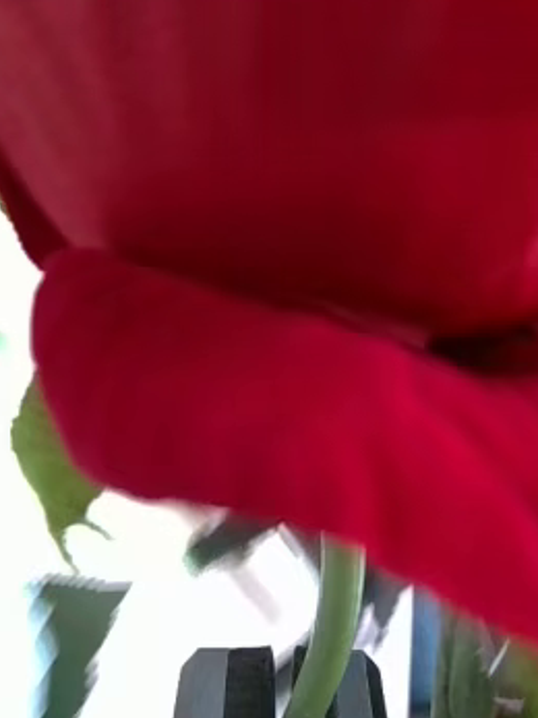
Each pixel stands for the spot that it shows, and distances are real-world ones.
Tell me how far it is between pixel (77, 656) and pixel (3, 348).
Close to 26.2 cm.
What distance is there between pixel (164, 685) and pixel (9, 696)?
Looks like 12.9 cm.
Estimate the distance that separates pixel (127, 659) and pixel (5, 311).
~31.3 cm
